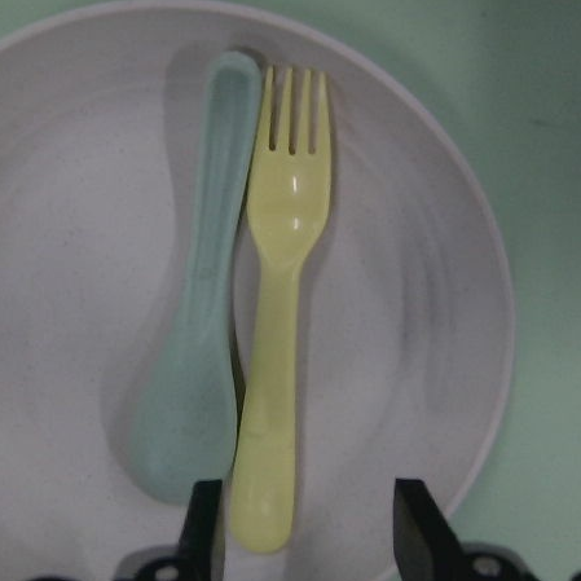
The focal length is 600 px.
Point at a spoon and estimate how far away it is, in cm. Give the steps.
Position in the image: (181, 434)
Edges: (168, 501), (261, 84)
Apparent span = sqrt((261 - 168)^2 + (501 - 84)^2) = 427 px
True span ≈ 14.2 cm
Depth = focal length * true span / apparent span = 600 * 14.2 / 427 = 20.0 cm
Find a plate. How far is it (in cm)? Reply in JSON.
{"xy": [21, 227], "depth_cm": 18.7}
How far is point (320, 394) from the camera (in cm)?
20.8
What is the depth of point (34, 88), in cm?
16.8
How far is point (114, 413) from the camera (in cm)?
20.3
